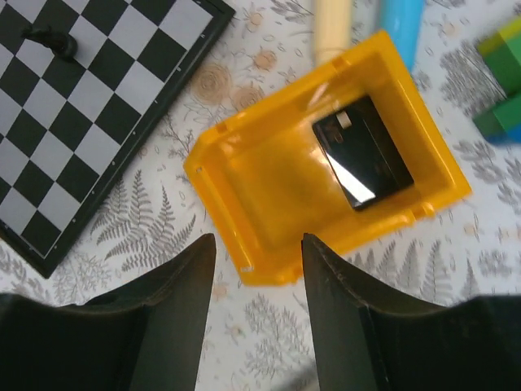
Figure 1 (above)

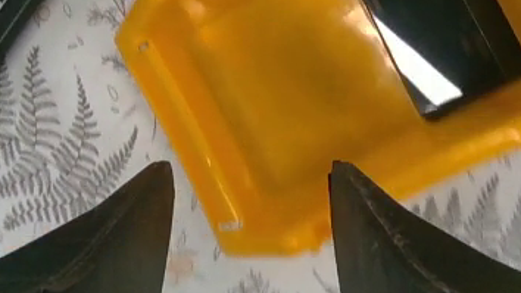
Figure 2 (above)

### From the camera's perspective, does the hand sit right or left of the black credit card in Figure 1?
Left.

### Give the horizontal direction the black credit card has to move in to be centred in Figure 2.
Left.

